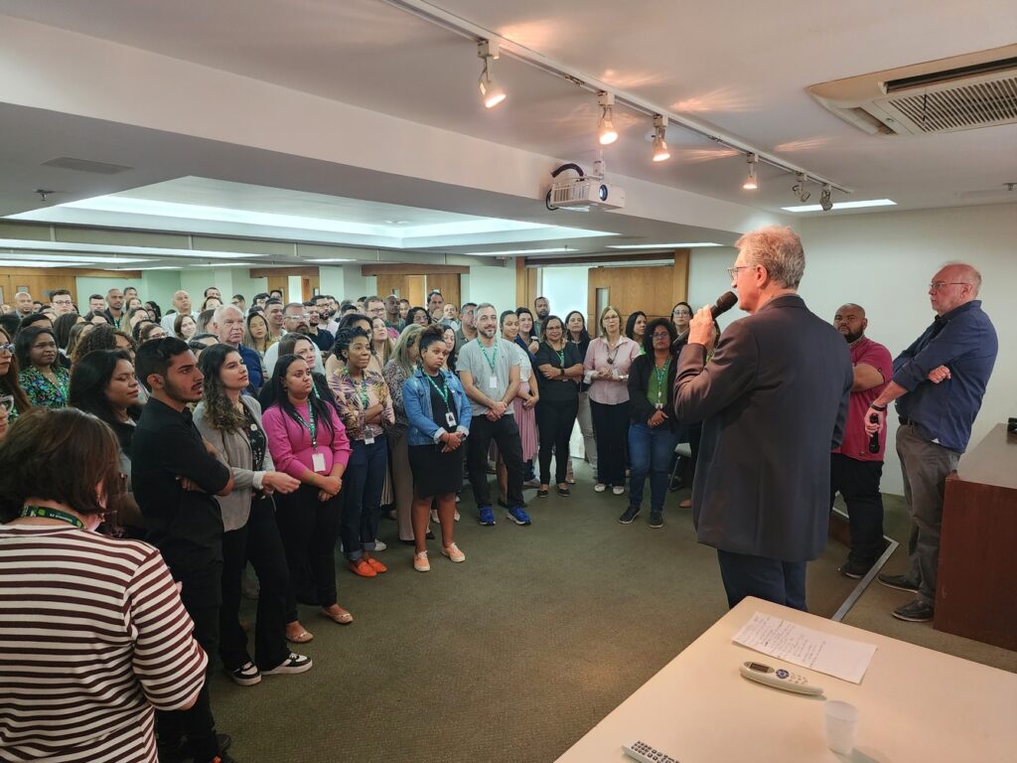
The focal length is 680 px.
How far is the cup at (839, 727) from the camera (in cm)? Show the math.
Opposite edges: (842, 701), (838, 754)
Physical size parallel to the image plane ≈ 10.5 cm
Size in pixels = √((842 - 838)² + (754 - 701)²) = 53 px
Distance from the camera = focal length × physical size / size in pixels = 680 × 10.5 / 53 = 134.7 cm
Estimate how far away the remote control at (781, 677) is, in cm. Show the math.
Opposite edges: (739, 668), (823, 690)
Physical size parallel to the image plane ≈ 19.9 cm
Size in pixels = √((823 - 739)² + (690 - 668)²) = 87 px
Distance from the camera = focal length × physical size / size in pixels = 680 × 19.9 / 87 = 155.5 cm
